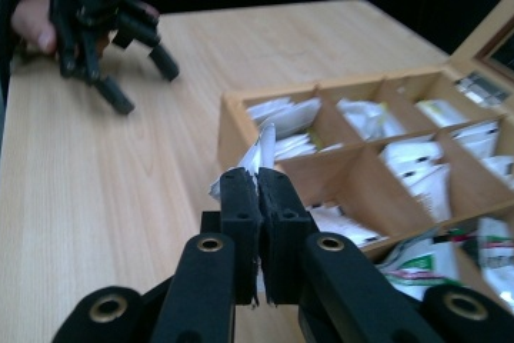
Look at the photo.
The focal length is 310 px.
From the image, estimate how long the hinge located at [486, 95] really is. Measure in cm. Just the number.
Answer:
3.7
